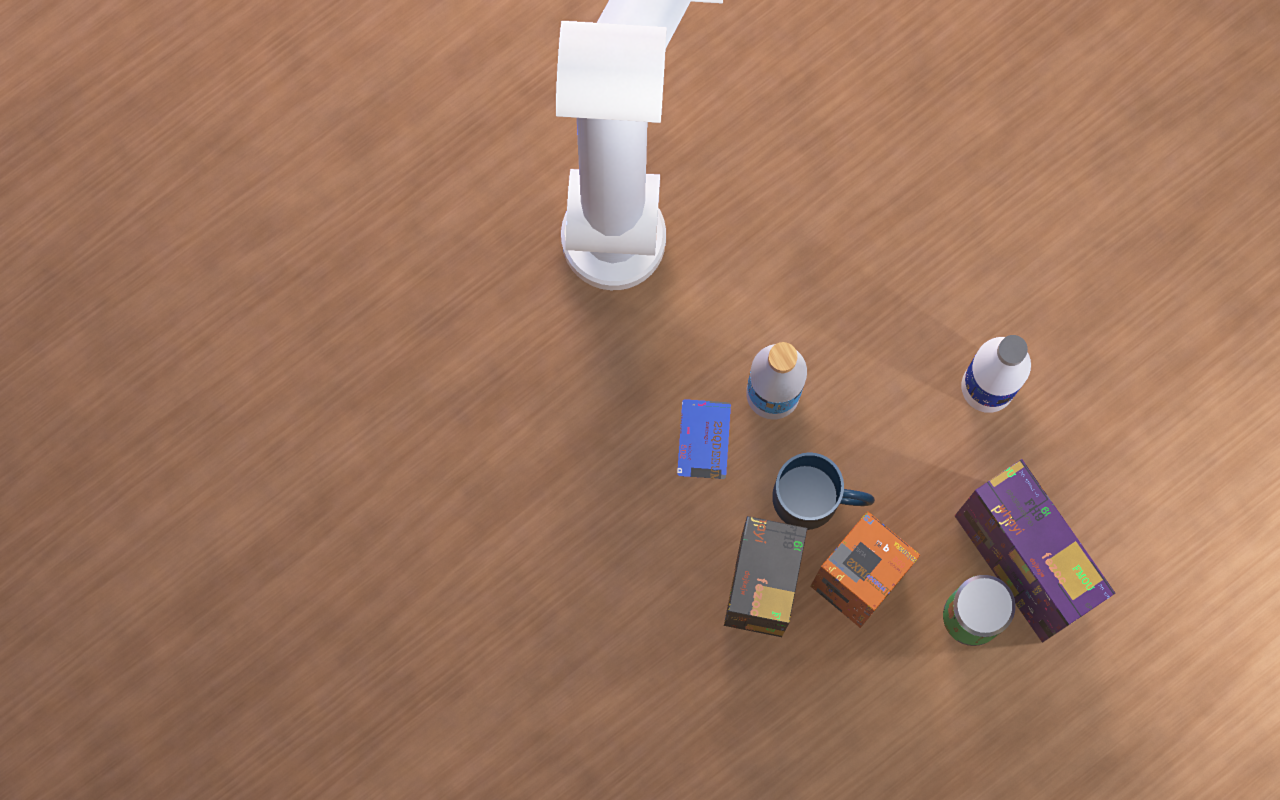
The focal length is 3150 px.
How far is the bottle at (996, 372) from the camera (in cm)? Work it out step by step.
True size ≈ 5.8 cm
Opposite edges: (974, 357), (1019, 387)
Apparent size = sqrt((1019 - 974)^2 + (387 - 357)^2) = 54 px
Distance from the camera = focal length * true size / apparent size = 3150 * 5.8 / 54 = 338.3 cm
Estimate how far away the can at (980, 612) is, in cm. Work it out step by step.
True size ≈ 6.4 cm
Opposite edges: (957, 589), (1000, 632)
Apparent size = sqrt((1000 - 957)^2 + (632 - 589)^2) = 61 px
Distance from the camera = focal length * true size / apparent size = 3150 * 6.4 / 61 = 330.5 cm
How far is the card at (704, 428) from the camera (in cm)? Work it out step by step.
True size ≈ 8.5 cm
Opposite edges: (701, 477), (706, 401)
Apparent size = sqrt((706 - 701)^2 + (477 - 401)^2) = 76 px
Distance from the camera = focal length * true size / apparent size = 3150 * 8.5 / 76 = 352.3 cm
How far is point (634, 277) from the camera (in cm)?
348.2
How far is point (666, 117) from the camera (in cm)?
354.7
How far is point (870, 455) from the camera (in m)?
3.48
